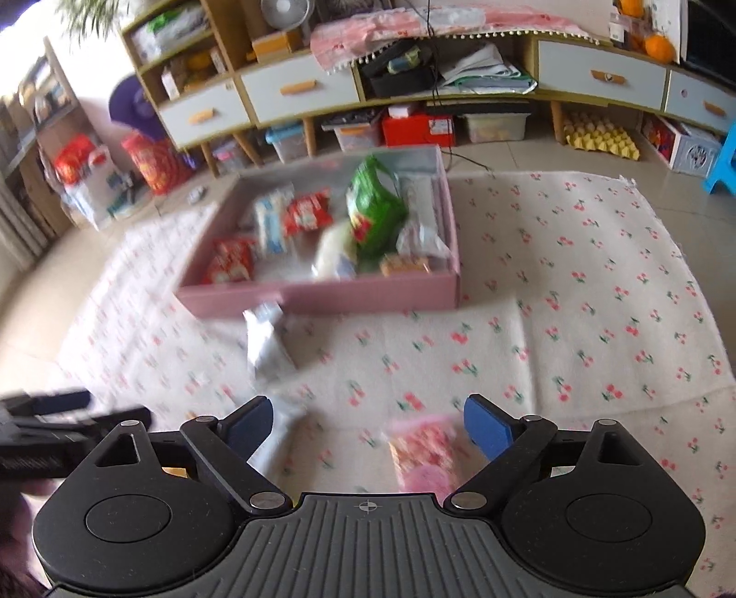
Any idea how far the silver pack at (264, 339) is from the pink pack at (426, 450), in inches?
5.9 in
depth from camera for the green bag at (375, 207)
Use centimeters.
27.6 cm
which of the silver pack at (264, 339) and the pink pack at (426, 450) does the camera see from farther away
The silver pack
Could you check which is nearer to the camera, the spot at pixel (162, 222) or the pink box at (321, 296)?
The pink box at (321, 296)
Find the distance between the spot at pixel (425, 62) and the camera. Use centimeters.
78.2 cm
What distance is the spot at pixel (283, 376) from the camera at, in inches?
10.2 in
